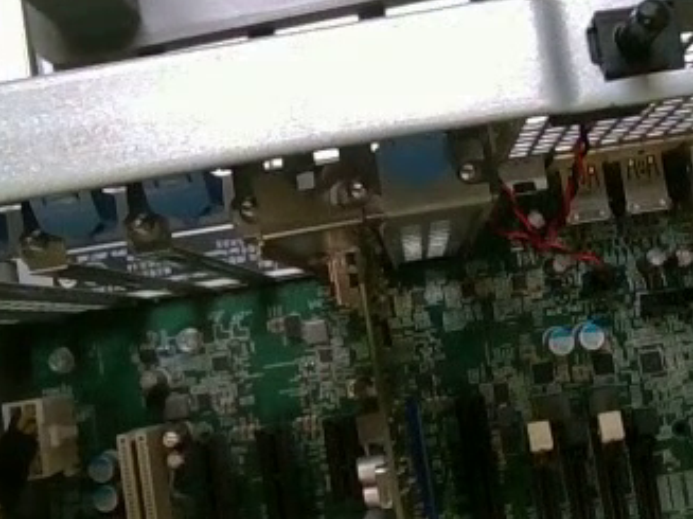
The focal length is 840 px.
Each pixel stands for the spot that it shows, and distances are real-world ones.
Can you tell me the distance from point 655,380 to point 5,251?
18.8 centimetres

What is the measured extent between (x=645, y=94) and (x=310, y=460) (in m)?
0.177

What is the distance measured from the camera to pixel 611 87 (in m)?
0.112

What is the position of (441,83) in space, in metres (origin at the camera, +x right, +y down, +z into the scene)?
(0.013, -0.024, 0.112)

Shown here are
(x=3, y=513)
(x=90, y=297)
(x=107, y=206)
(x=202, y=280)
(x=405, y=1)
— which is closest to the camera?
(x=107, y=206)

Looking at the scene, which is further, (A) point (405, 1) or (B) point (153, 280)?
(A) point (405, 1)

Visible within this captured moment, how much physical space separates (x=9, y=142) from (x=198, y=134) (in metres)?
0.026

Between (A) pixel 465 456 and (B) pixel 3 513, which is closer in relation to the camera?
(B) pixel 3 513

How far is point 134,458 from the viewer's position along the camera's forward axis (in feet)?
0.829

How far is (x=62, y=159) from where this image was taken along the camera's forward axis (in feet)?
0.382

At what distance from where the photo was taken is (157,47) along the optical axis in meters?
0.296

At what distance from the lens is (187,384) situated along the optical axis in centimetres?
26.5

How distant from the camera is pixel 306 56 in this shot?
0.374 ft

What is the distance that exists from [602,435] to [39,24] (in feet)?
0.761

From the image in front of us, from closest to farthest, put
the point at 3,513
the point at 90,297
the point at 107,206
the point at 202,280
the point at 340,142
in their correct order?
1. the point at 340,142
2. the point at 107,206
3. the point at 3,513
4. the point at 90,297
5. the point at 202,280

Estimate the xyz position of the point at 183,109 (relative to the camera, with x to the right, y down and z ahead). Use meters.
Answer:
(-0.022, -0.020, 0.115)

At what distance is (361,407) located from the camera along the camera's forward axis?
0.852 ft

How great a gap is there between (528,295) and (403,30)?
0.158 m

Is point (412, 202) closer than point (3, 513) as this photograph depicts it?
Yes

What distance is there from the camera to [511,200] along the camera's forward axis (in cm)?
23.7

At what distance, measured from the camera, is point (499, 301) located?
0.847 ft

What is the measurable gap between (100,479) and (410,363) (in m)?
0.102

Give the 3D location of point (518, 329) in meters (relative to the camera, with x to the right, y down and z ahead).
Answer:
(0.054, 0.022, 0.257)
